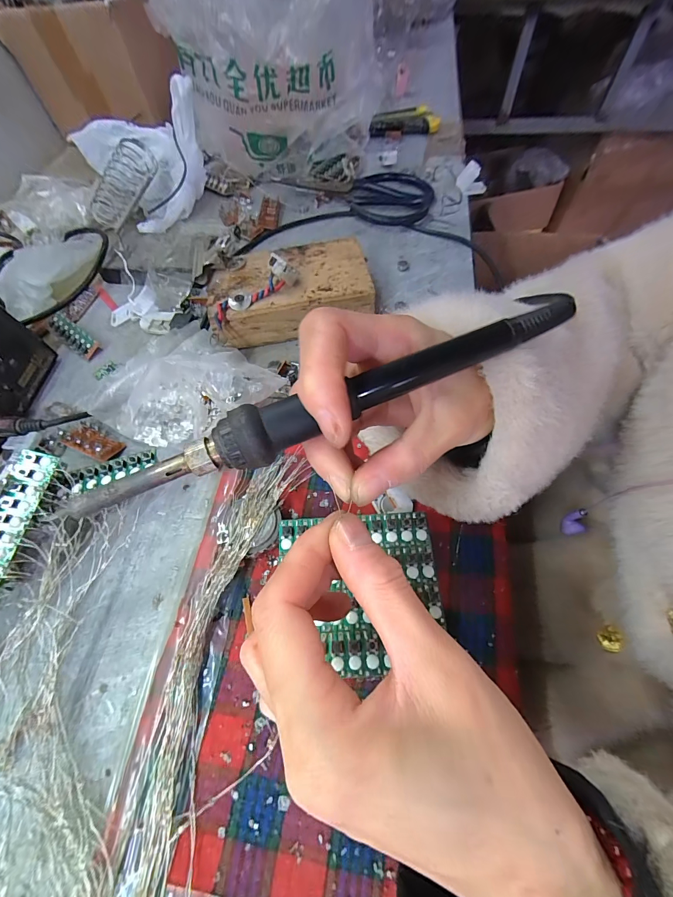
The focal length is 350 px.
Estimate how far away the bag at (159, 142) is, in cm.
40.0
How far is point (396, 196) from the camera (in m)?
0.423
